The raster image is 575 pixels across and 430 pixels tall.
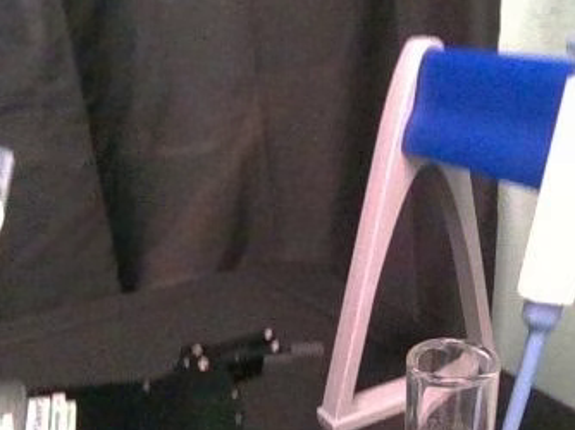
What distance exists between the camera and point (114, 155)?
71.9 cm

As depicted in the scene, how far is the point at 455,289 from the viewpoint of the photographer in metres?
0.928

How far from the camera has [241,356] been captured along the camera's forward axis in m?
0.364

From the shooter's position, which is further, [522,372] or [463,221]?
[463,221]

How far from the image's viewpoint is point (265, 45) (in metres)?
0.751

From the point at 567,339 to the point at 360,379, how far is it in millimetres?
450

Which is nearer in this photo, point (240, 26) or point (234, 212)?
point (240, 26)

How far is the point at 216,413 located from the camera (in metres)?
0.326

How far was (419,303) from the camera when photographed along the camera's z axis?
95.8 centimetres

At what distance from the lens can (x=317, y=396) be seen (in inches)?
21.17

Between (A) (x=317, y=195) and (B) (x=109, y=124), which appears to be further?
(A) (x=317, y=195)

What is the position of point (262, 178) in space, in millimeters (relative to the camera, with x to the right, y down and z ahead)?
(-26, -41, 792)

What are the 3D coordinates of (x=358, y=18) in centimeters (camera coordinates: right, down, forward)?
(8.2, -21.8, 77.6)

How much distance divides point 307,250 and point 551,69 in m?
0.516

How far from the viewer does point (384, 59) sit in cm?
79.4

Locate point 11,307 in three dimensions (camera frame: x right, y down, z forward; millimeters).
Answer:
(-270, 93, 706)

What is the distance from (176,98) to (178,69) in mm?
29

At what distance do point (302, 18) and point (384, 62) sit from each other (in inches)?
4.27

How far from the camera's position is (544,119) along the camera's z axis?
34.5 cm

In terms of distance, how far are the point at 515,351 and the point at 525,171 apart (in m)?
0.652

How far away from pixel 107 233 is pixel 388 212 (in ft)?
1.197

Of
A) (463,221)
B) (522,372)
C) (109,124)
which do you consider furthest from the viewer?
(109,124)

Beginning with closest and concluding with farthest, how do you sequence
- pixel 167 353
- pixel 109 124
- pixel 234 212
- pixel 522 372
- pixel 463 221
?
pixel 522 372 → pixel 463 221 → pixel 167 353 → pixel 109 124 → pixel 234 212
